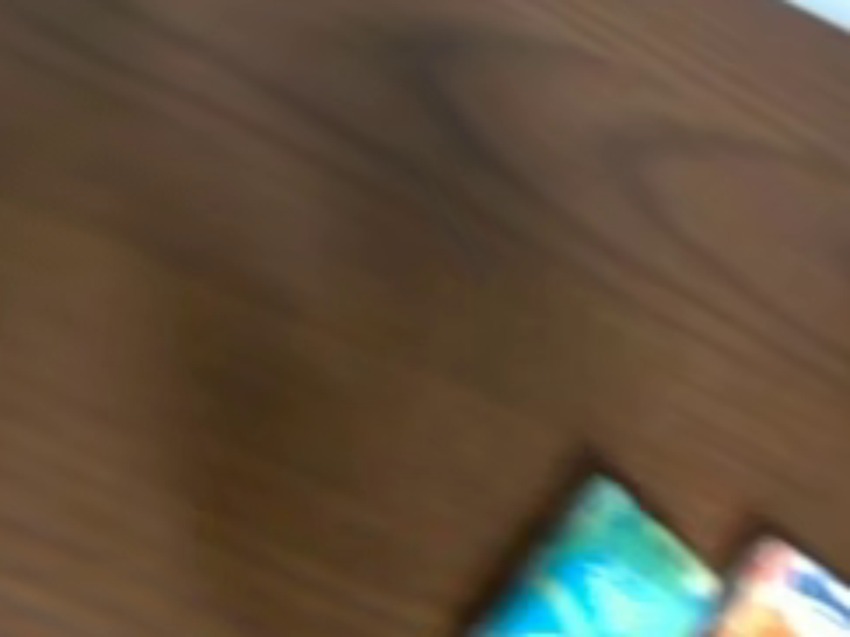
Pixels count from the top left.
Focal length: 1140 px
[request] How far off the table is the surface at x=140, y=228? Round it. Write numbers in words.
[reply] Zero centimetres.
